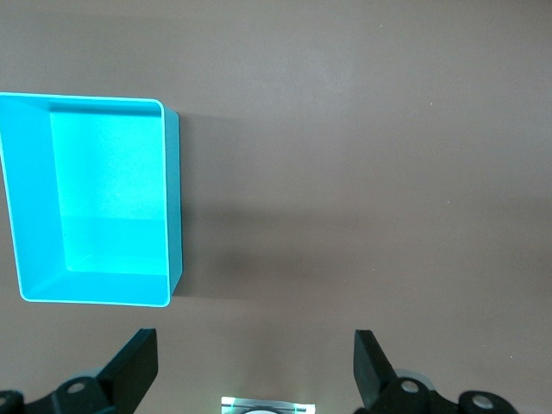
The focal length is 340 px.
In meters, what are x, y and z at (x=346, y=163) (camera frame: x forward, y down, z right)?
(0.584, -0.083, 0.118)

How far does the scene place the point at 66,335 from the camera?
0.67m

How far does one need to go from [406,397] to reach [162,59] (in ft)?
1.93

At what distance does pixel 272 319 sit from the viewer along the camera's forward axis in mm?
655

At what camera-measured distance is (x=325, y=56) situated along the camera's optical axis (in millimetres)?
544

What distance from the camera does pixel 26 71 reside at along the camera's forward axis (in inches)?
21.73

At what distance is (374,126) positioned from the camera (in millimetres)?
569

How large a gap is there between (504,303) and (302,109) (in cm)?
53.8

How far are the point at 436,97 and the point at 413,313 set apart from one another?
0.40 meters

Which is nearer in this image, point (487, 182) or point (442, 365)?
point (487, 182)

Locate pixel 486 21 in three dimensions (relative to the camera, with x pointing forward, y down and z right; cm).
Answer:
(53.1, -30.4, 33.2)

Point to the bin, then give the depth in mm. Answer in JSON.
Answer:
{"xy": [172, 197], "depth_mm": 543}

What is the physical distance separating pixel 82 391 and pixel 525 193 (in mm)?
710

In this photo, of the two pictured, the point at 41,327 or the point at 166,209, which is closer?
the point at 166,209

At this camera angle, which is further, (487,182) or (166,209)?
(487,182)

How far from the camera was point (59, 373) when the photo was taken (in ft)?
2.25

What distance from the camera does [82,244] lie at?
2.033 ft

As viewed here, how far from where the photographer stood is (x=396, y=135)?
57.3cm
